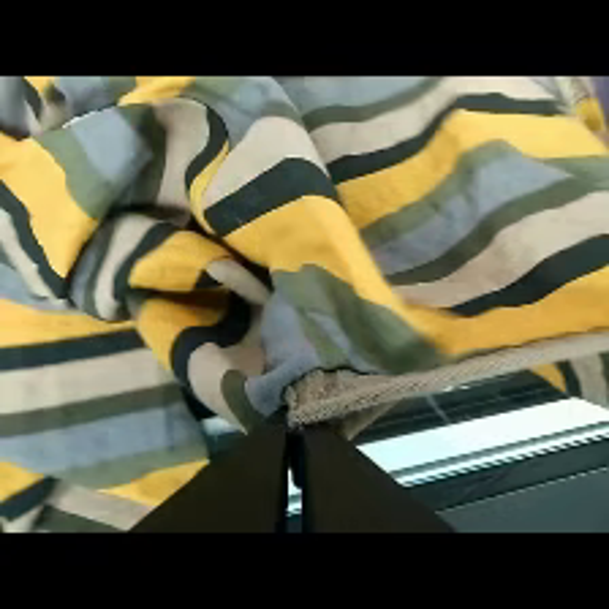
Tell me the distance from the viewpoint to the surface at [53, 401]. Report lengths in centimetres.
approx. 39.2 cm

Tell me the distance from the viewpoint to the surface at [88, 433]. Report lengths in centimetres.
approx. 39.5 cm

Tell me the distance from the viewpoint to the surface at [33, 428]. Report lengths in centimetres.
approx. 38.8 cm

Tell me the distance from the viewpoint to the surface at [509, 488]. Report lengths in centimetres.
approx. 50.2 cm

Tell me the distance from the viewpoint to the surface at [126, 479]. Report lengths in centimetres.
approx. 40.2 cm

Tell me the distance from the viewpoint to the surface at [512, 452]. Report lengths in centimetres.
approx. 52.9 cm

